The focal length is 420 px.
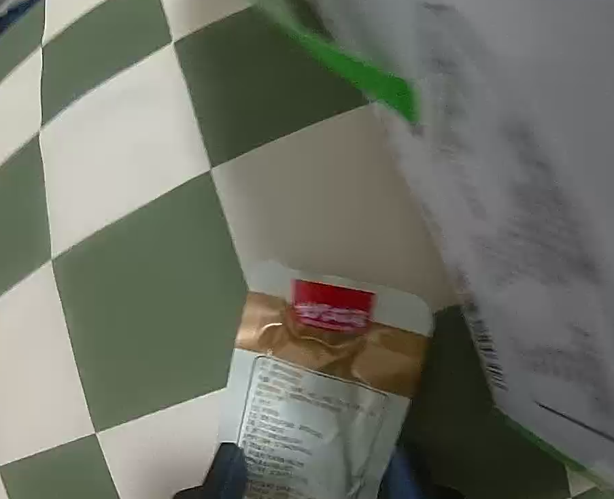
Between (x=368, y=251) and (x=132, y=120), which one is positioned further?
(x=132, y=120)

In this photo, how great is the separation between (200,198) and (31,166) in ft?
0.336

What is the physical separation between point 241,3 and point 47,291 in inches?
5.80

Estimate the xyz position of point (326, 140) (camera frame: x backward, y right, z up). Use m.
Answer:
(-0.137, 0.006, 0.037)

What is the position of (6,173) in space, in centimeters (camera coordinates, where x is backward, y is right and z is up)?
(-17.3, -15.2, 4.8)

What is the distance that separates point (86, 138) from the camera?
16.2 cm

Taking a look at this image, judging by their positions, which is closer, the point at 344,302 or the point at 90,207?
the point at 344,302

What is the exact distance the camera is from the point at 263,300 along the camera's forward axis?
0.119m

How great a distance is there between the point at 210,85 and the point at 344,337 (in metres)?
0.110

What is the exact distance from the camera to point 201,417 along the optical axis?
12.2cm

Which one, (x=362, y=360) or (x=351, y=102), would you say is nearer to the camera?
(x=362, y=360)

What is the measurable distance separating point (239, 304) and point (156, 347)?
33 millimetres

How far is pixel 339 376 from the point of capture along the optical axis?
110 mm

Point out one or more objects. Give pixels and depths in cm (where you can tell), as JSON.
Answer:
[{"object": "checkered desk", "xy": [122, 317], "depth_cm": 13.7}, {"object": "clear pouch", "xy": [319, 425]}]

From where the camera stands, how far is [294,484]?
0.106m

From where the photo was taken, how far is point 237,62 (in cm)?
15.4

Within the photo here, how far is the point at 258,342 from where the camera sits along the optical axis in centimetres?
11.6

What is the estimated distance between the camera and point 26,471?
0.132 metres
